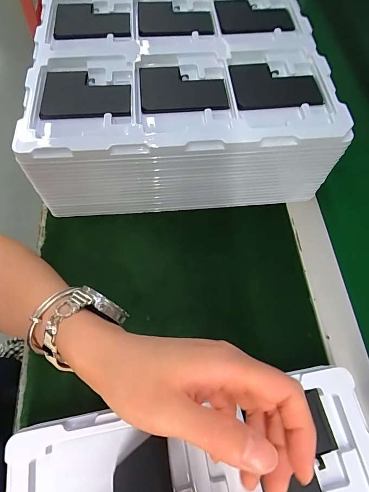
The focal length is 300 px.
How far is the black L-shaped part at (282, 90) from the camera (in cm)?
32.8
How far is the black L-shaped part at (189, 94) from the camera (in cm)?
32.5
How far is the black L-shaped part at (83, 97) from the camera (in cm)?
31.9
